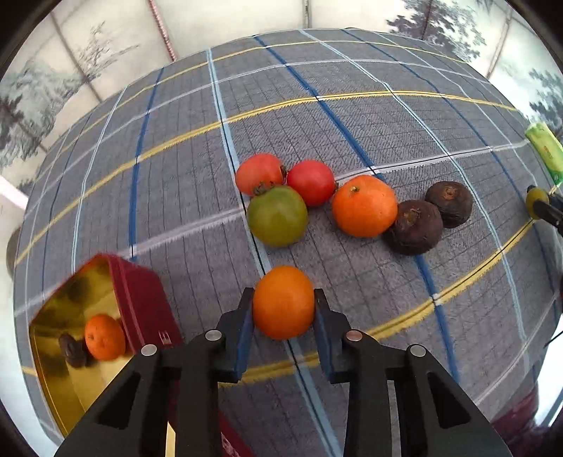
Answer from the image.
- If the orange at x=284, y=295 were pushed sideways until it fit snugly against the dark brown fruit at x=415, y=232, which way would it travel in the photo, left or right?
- Right
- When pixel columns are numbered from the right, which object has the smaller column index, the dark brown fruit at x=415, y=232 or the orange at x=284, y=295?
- The dark brown fruit
